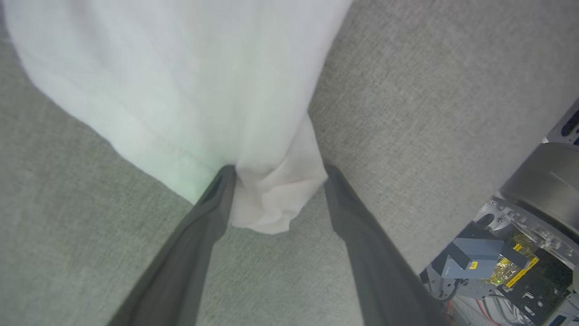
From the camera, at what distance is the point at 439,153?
0.342 ft

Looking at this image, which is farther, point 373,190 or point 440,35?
point 373,190

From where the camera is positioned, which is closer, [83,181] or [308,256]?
[83,181]

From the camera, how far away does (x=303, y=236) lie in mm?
112

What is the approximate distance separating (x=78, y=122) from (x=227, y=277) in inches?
3.90

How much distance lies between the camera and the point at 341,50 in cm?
8.2

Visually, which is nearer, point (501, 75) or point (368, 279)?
point (368, 279)

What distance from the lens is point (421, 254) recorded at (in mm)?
127

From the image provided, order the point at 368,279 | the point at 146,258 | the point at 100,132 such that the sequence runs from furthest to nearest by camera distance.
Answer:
the point at 146,258, the point at 100,132, the point at 368,279

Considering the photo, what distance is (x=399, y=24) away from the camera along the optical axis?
8.2 cm

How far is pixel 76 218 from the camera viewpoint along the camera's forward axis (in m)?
0.10

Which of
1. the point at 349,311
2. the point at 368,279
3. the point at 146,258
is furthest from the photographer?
the point at 349,311

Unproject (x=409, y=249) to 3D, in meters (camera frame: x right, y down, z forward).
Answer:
(0.068, 0.054, 0.124)

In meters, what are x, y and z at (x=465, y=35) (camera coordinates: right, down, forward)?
(0.071, -0.049, 0.086)

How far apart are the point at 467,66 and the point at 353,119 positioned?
0.176 ft

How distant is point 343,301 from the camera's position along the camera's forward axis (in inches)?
5.34

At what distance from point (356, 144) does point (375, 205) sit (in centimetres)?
3.6

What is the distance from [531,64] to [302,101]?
0.11 meters

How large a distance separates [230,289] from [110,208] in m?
0.07

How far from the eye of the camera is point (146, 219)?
0.10 meters

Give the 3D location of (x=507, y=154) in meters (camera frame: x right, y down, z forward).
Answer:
(0.113, 0.000, 0.110)

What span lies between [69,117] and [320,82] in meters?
0.10

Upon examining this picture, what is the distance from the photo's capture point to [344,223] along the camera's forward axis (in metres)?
0.08
